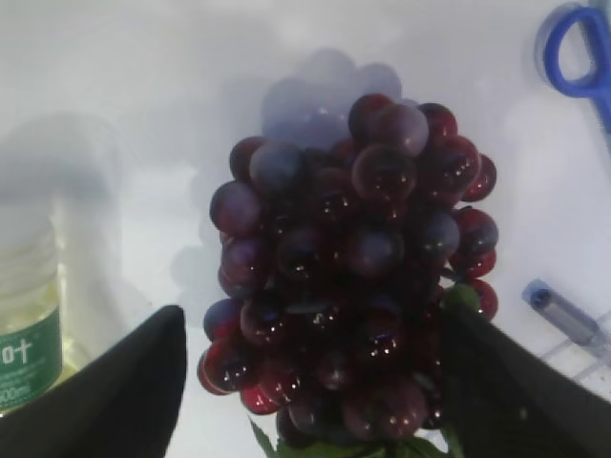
The estimated width of the grape located at 236,209 is 2 cm.
The bottle located at 31,328 has a depth from the camera of 15 cm.
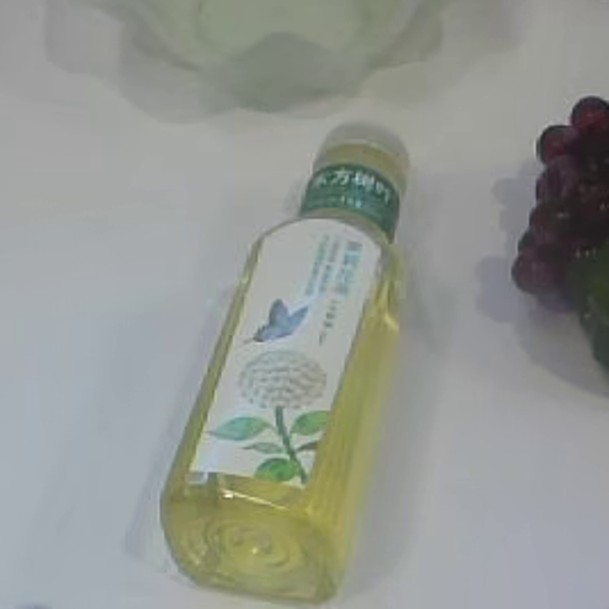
The estimated width of the bottle located at 274,459 is 6 cm.
The bottle located at 274,459 has a depth from the camera of 35 cm.
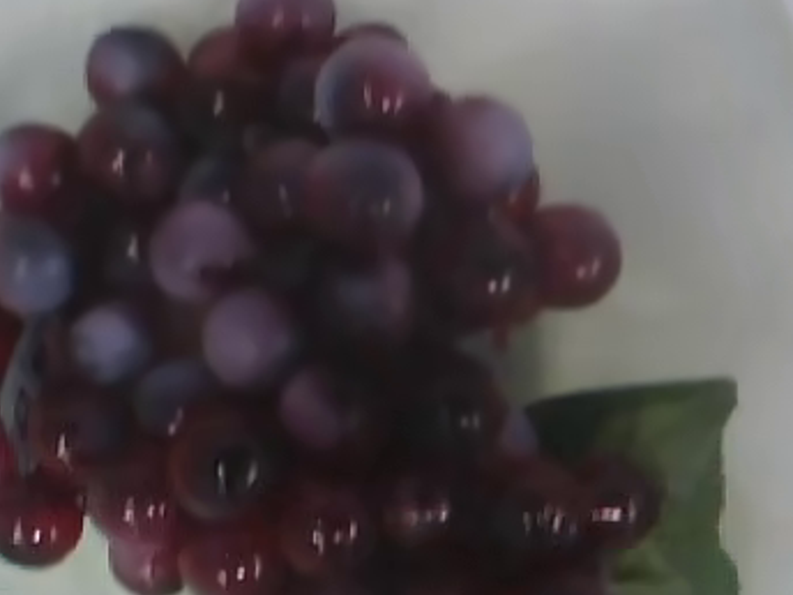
The grape located at 250,333 has a depth from the camera of 18 cm.
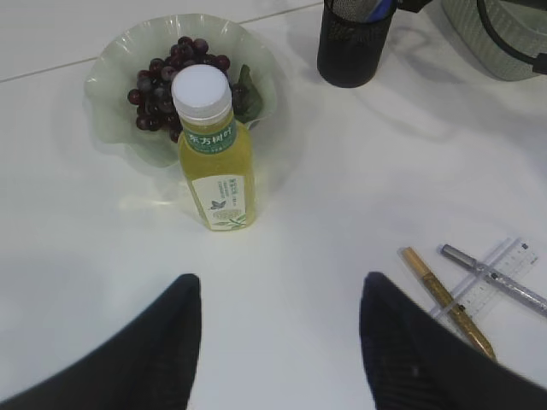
The bottle located at 215,149 has a depth from the camera of 33 cm.
